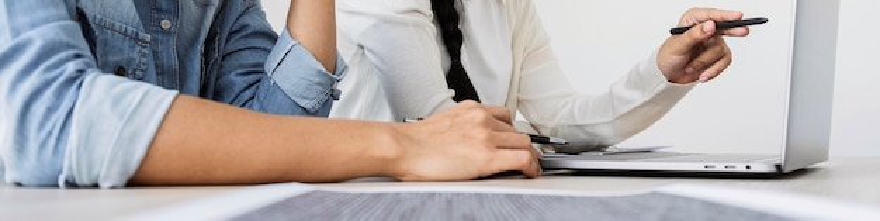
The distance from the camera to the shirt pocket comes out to 1.58 meters.
